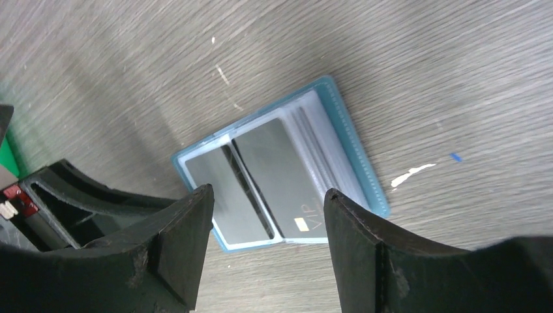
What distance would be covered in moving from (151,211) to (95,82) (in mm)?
145

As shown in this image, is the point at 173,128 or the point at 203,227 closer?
the point at 203,227

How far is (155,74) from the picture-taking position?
0.233 m

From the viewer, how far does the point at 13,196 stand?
16.0 centimetres

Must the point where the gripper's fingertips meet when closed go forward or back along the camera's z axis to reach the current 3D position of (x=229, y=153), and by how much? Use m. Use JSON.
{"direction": "forward", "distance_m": 0.063}

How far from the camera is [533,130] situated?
15.2cm

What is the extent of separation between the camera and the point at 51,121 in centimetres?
30.5

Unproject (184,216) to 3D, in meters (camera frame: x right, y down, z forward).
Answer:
(-0.032, 0.021, 0.104)

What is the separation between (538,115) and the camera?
0.149m

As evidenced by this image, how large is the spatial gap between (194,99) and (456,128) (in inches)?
7.28

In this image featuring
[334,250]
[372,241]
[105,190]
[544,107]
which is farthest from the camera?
[105,190]

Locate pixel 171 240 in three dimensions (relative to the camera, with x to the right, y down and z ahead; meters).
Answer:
(-0.033, 0.026, 0.090)

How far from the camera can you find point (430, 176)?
17.9cm

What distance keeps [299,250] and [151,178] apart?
15.7 centimetres

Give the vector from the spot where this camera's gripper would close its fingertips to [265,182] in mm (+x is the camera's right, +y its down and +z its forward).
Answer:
(-3, -2, 55)

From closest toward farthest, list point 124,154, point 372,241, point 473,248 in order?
point 372,241, point 473,248, point 124,154

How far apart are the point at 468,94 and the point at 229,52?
15.4cm

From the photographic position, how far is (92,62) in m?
0.254

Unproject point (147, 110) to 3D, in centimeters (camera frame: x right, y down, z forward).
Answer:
(-11.1, -4.4, 24.8)

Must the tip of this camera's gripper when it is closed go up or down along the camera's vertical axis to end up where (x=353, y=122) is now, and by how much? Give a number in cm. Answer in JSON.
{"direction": "up", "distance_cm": 4.3}

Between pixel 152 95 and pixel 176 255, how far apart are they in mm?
185

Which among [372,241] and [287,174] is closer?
[372,241]

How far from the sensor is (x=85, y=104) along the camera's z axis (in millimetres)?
275

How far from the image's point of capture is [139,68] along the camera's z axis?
0.777 feet

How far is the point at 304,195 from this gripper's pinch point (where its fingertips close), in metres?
0.048

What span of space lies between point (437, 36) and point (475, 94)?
0.039 meters
